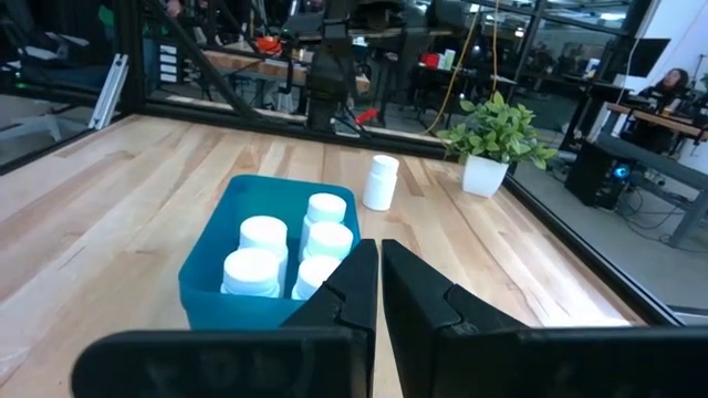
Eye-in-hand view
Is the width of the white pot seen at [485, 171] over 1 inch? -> Yep
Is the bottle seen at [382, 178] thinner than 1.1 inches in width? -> Nope
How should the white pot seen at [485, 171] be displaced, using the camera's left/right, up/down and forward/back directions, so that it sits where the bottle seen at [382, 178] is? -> 6.9 inches to the left, 0.7 inches down, 4.1 inches back
